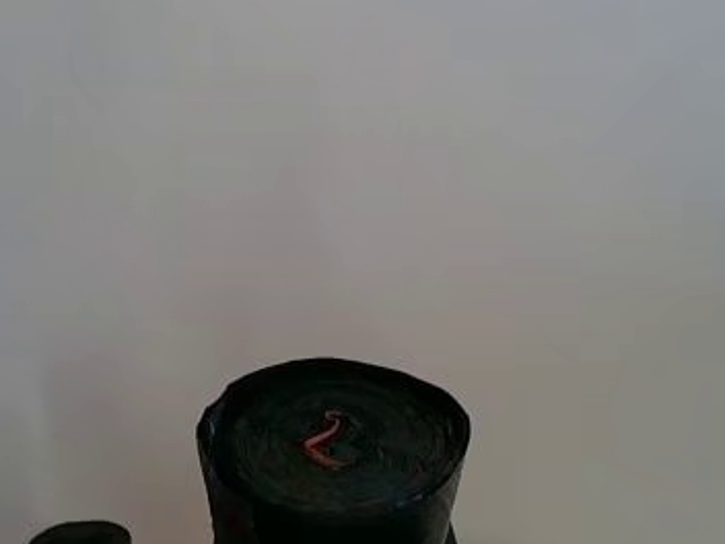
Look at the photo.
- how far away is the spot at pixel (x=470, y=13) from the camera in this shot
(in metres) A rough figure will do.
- Roughly 0.41 m from the viewpoint.
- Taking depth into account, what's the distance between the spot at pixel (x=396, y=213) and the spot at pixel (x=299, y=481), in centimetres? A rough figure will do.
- Looks like 32 cm.
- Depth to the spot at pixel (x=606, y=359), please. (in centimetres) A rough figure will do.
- It's 44 cm away.
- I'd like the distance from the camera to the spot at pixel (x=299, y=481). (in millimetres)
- Around 129 mm.
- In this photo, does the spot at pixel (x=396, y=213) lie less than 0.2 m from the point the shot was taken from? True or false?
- false
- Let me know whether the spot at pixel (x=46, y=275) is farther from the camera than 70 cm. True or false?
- false
